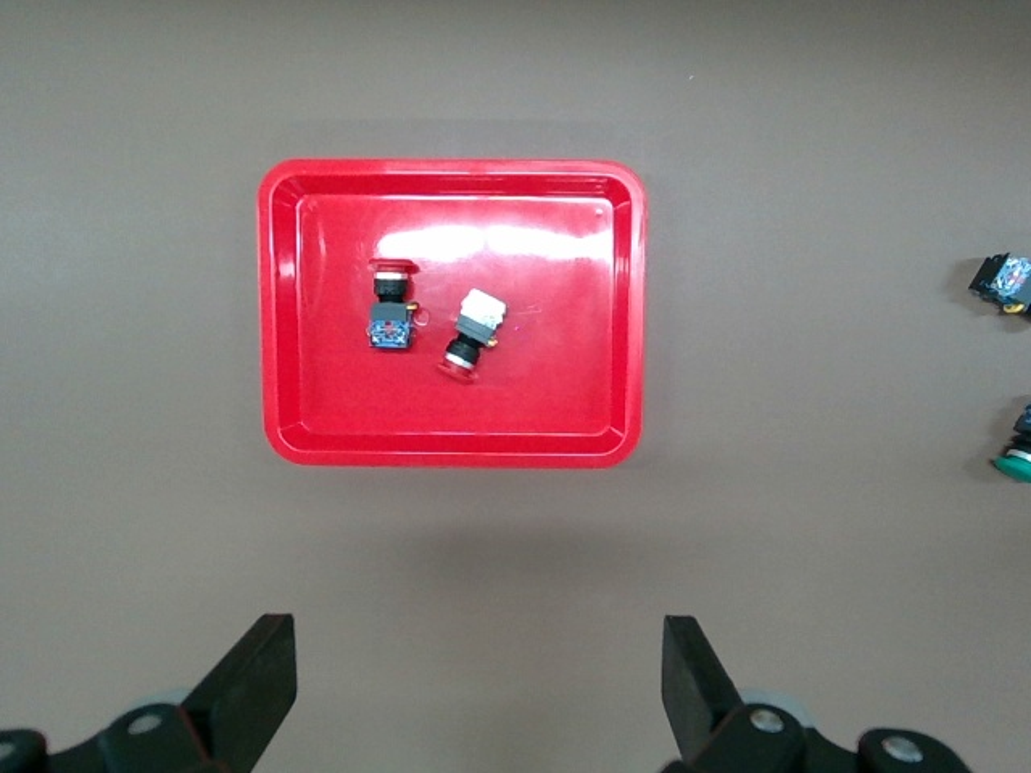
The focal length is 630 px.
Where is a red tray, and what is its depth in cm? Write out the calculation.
Location: (542, 234)
Edges: (261, 313), (643, 313)
Size in the image = 643 - 261 = 382 px
Real size ≈ 33.2 cm
Depth = focal length × real size / size in the image = 630 × 33.2 / 382 = 54.8 cm
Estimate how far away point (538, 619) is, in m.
0.60
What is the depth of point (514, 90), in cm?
54.8
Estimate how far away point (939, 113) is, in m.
0.55
